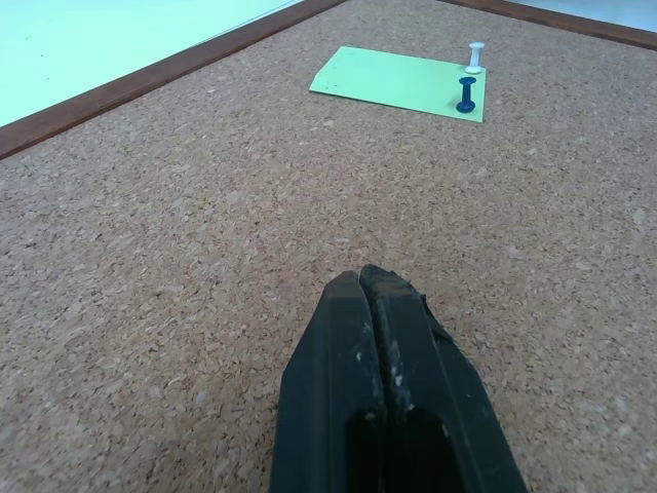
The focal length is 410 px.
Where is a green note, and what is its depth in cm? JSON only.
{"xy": [421, 84], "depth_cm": 17.6}
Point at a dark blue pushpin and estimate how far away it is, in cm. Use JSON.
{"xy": [466, 105], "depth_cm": 16.2}
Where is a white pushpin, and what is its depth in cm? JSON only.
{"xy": [473, 69], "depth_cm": 18.5}
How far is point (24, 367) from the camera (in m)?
0.092
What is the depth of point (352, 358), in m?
0.064
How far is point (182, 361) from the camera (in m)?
0.093
